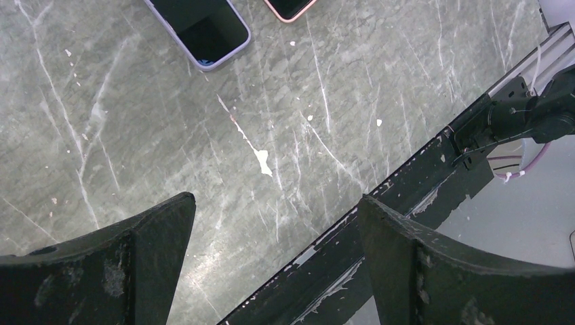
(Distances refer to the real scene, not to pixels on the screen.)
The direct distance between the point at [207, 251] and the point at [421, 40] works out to 16.7 in.
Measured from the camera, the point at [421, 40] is 17.2 in away.
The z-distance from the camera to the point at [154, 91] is 12.2 in.
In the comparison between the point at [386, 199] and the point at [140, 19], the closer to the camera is the point at [140, 19].
